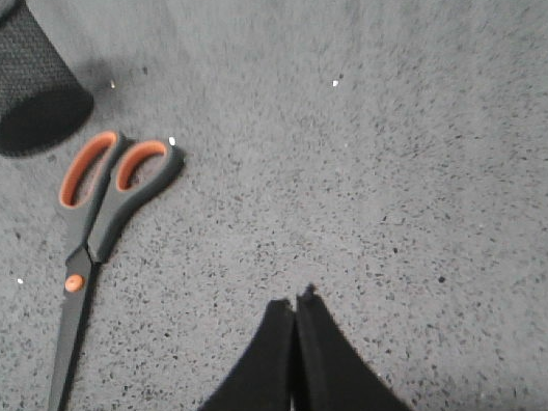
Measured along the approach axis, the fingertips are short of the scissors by 7.5in.
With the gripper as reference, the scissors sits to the left.
